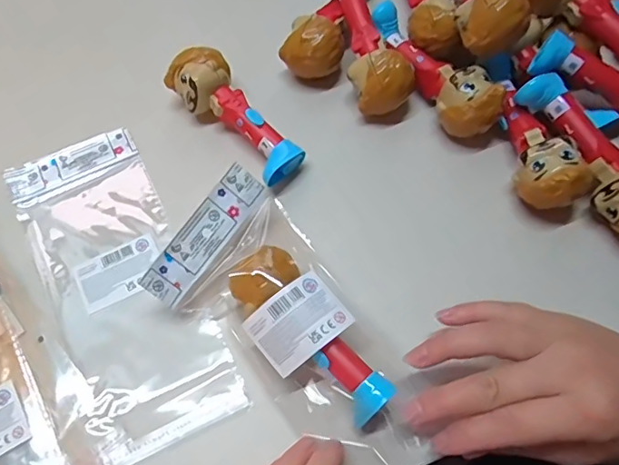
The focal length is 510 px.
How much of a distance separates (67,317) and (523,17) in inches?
14.35

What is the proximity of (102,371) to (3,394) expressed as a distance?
0.208ft

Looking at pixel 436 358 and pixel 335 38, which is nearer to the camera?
pixel 436 358

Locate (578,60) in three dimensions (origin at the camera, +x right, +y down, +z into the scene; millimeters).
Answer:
(185, -119, 374)

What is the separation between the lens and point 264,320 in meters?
0.29

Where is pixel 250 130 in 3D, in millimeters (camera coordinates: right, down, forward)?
(-44, -74, 374)

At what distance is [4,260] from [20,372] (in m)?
0.08

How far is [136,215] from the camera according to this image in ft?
1.20

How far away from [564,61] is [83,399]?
0.40m

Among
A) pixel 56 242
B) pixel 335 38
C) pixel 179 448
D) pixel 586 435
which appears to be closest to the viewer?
pixel 586 435

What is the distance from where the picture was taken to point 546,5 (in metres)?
0.39

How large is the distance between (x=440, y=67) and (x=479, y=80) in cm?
3.2

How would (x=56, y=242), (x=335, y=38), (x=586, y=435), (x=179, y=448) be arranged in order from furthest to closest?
(x=335, y=38), (x=56, y=242), (x=179, y=448), (x=586, y=435)

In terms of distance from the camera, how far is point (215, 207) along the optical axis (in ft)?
1.06

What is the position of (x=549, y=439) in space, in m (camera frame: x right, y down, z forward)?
(0.118, 0.103, 0.255)

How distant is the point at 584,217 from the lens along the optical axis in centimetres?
36.6

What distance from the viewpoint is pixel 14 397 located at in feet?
1.00

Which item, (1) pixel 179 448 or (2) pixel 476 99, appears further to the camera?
(2) pixel 476 99

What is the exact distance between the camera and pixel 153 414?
30.7 centimetres

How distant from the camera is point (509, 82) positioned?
1.279 ft

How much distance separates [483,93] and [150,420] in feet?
1.02

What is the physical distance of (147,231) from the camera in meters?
0.36

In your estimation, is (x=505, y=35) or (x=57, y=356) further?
(x=505, y=35)
